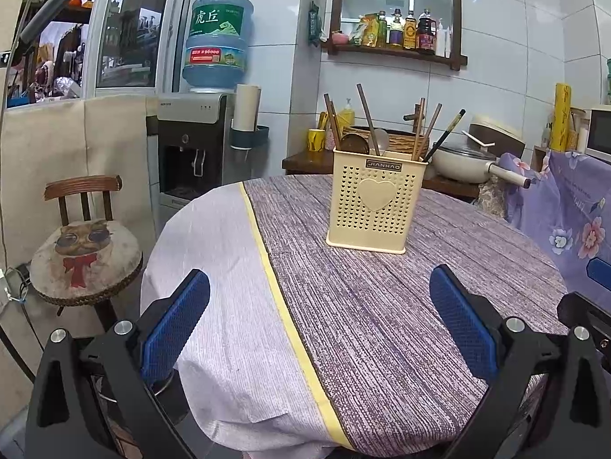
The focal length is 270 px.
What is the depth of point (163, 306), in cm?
7.6
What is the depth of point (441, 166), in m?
0.989
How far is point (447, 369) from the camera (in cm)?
20.1
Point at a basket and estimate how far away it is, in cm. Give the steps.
Pixel: (376, 192)
Endpoints: (332, 195), (414, 205)
Size in pixels = √((414 − 332)² + (205 − 195)²) = 83 px
Real size ≈ 12.8 cm
Depth = focal length × real size ÷ size in pixels = 270 × 12.8 ÷ 83 = 41.6 cm
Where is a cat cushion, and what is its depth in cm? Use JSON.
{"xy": [103, 256], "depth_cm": 45.1}
